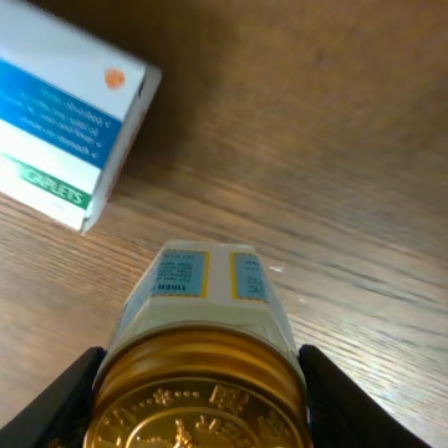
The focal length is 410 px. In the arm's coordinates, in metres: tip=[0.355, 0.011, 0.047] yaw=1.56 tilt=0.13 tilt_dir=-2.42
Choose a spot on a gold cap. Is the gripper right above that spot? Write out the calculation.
Gold cap: pixel (200, 390)
Spot straight below the gripper: (218, 263)
Gap right in the image ≈ 0.002 m
Gap up in the image ≈ 0.013 m (measured parallel to the ground, though from here the point appears below the landing spot)
Image right, in the arm's axes = (cos(yaw), sin(yaw)) = (cos(1.56), sin(1.56)) = (0.011, 1.000)
Image up, in the arm's axes = (-sin(yaw), cos(yaw)) = (-1.000, 0.011)
Move = gap right · image right + gap up · image up = 0.002 · (0.011, 1.000) + 0.013 · (-1.000, 0.011) = (-0.013, 0.002) m
New position = tip + move = (0.355, 0.011) + (-0.013, 0.002) = (0.342, 0.013) m
Length of the move = √((-0.013)² + 0.002²) = 0.013 m
Lined up (within 0.02 m)? 0.013 < 0.02, so yes
